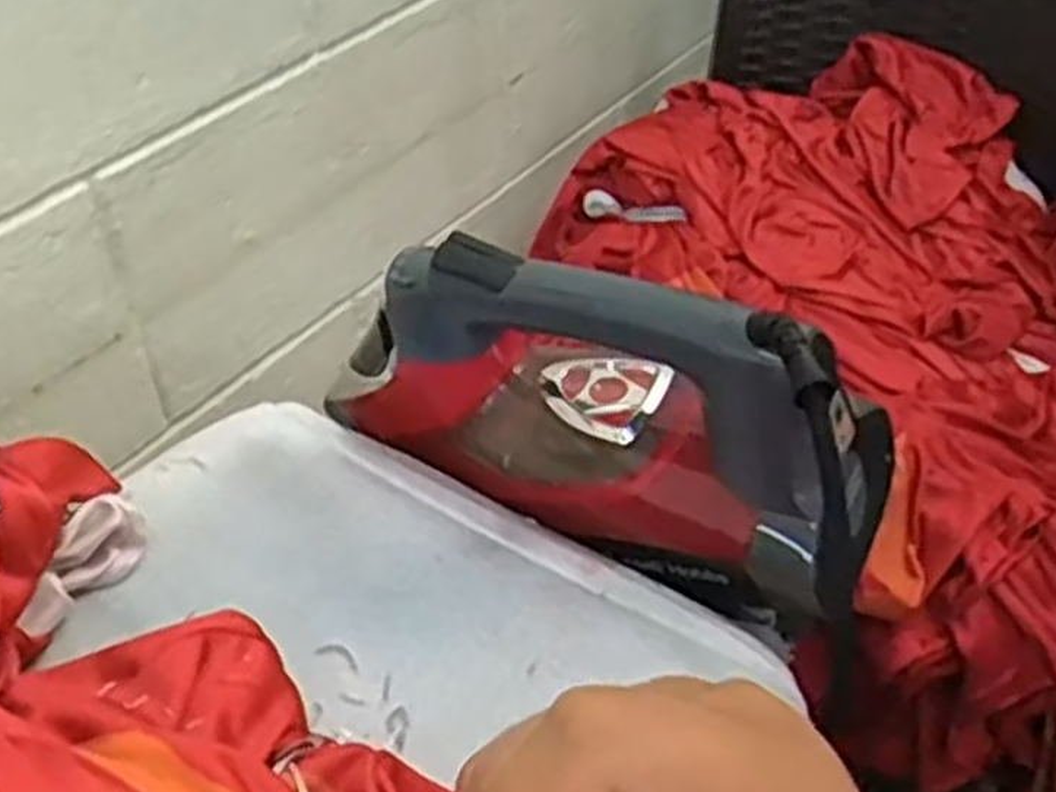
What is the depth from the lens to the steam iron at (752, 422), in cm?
53.7
